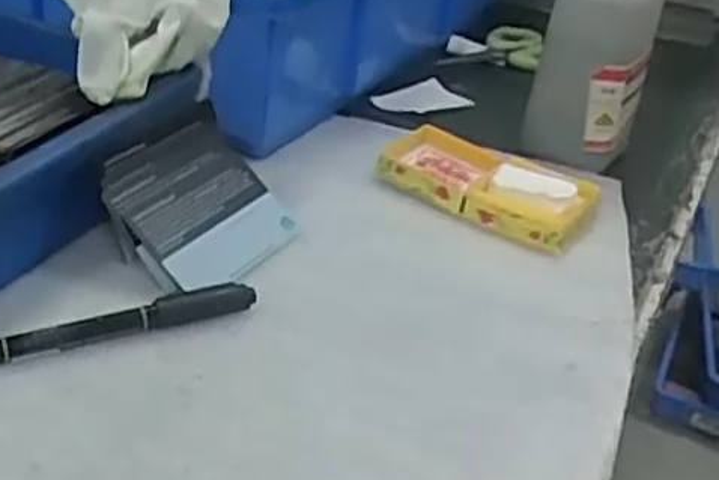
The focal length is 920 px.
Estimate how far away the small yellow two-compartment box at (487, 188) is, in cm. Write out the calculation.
Edges: (381, 152), (587, 222)
True size ≈ 11.9 cm
Size in pixels = √((587 − 381)² + (222 − 152)²) = 218 px
Depth = focal length × true size ÷ size in pixels = 920 × 11.9 ÷ 218 = 50.2 cm
